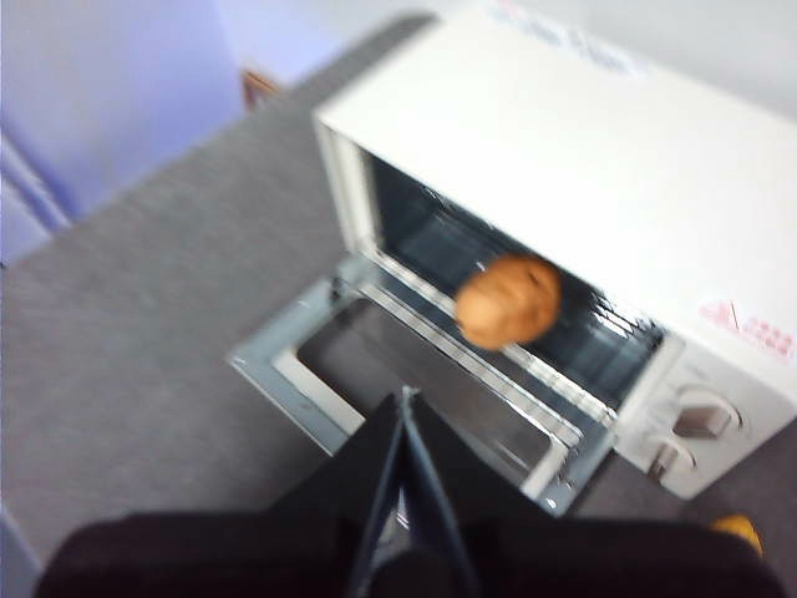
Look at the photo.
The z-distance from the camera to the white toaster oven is 35 cm.
